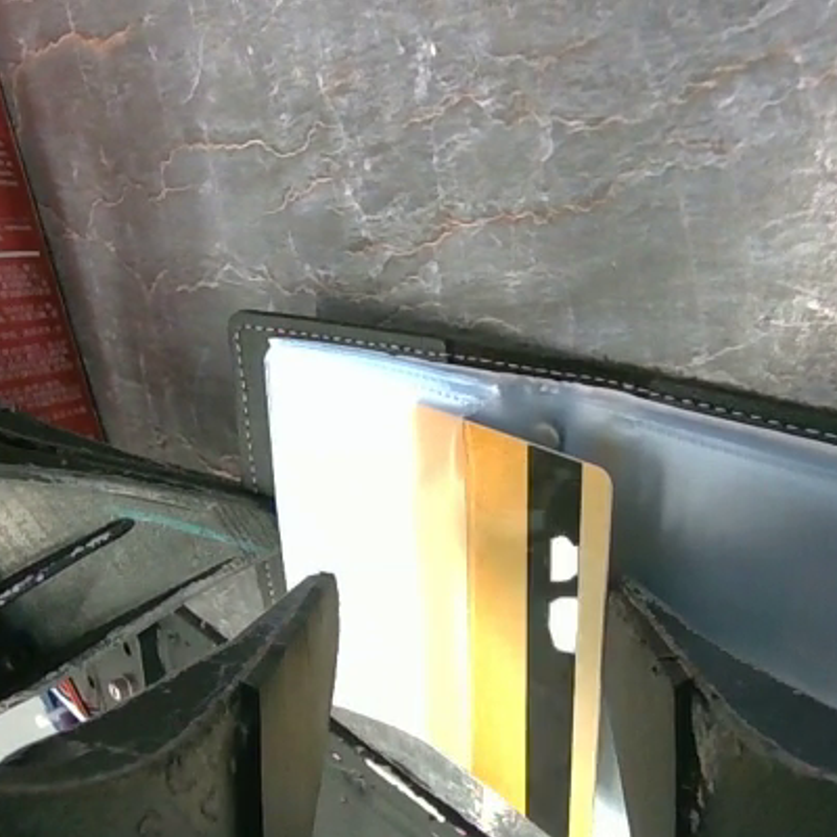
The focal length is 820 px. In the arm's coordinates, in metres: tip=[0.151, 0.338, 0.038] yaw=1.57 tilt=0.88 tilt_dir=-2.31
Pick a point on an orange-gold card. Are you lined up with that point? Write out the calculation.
Orange-gold card: pixel (515, 622)
Spot straight below the gripper: (510, 574)
Gap right in the image ≈ 0.001 m
Gap up in the image ≈ -0.010 m
Image right, in the arm's axes = (cos(yaw), sin(yaw)) = (cos(1.57), sin(1.57)) = (0.001, 1.000)
Image up, in the arm's axes = (-sin(yaw), cos(yaw)) = (-1.000, 0.001)
Move = gap right × image right + gap up × image up = 0.001 × (0.001, 1.000) + (-0.010) × (-1.000, 0.001) = (0.010, 0.001) m
Target = tip + move = (0.151, 0.338) + (0.010, 0.001) = (0.161, 0.339) m
Distance to move = √(0.010² + 0.001²) = 0.010 m
Lined up (within 0.02 m)? 0.010 < 0.02, so yes
